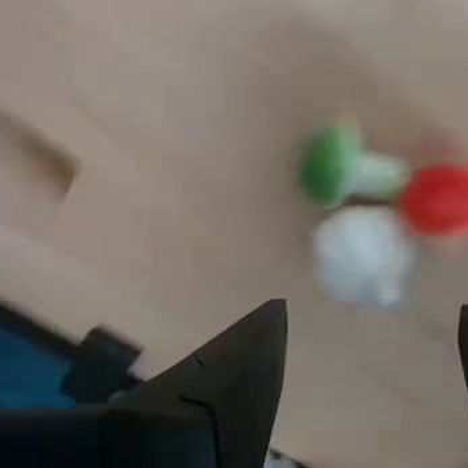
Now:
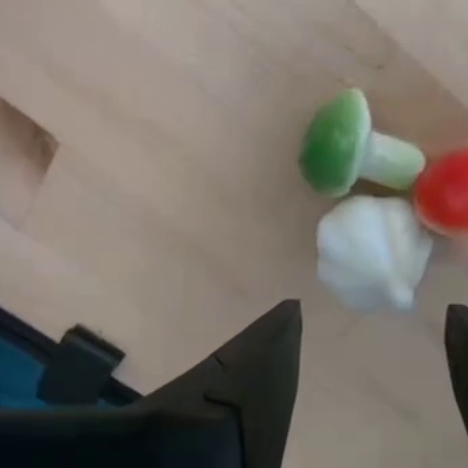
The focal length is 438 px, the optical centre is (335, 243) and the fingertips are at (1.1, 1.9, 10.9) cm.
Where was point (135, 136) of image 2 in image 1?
[149, 157]
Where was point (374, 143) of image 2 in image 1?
[363, 165]
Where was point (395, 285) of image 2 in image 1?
[386, 284]
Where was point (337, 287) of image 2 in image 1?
[335, 286]
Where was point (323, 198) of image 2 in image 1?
[318, 208]
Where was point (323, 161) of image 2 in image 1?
[320, 181]
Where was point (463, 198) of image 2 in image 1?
[441, 210]
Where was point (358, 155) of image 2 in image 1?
[350, 176]
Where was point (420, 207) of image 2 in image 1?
[405, 214]
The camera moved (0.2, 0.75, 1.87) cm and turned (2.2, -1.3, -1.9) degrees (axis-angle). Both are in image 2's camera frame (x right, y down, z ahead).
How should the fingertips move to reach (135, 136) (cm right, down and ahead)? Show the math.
Match in image 1: (149, 157)
Lens distortion: small
Without the rotation = (149, 157) rotated by (-2.2, 1.3, 1.9) degrees = (164, 169)
Disparity in y = 169 - 136 = 33 px
Pixels from centre = 169 - 243 = -74 px
Depth = (focal length · move down - pixels from centre · move ahead) / disparity = (438 · 0.75 - (-74) · 1.87) / 33 = (328.5 - (-138.38)) / 33 = 466.88 / 33 = 14.1 cm
Right of the camera = (x - centre x) · depth / focal length = (135 - 335) · 14.1 / 438 = -6.4 cm
Down from the camera = (y - centre y) · depth / focal length = (136 - 243) · 14.1 / 438 = -3.4 cm
From the fingertips = (right, down, depth) - fingertips = (-6.4, -3.4, 14.1) - (1.1, 1.9, 10.9) = (-7.5, -5.3, 3.2) cm
Between the fingers? no
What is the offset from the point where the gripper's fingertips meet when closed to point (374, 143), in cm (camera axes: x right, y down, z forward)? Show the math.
Match in image 1: (363, 165)
Lens distortion: small
Without the rotation = (363, 165) rotated by (-2.2, 1.3, 1.9) degrees = (375, 183)
Disparity in y = 183 - 143 = 40 px
Pixels from centre = 183 - 243 = -60 px
Depth = (focal length · move down - pixels from centre · move ahead) / disparity = (438 · 0.75 - (-60) · 1.87) / 40 = (328.5 - (-112.2)) / 40 = 440.7 / 40 = 11.0 cm
Right of the camera = (x - centre x) · depth / focal length = (374 - 335) · 11.0 / 438 = 1.0 cm
Down from the camera = (y - centre y) · depth / focal length = (143 - 243) · 11.0 / 438 = -2.5 cm
From the fingertips = (right, down, depth) - fingertips = (1.0, -2.5, 11.0) - (1.1, 1.9, 10.9) = (-0.1, -4.4, 0.1) cm
Between the fingers? no
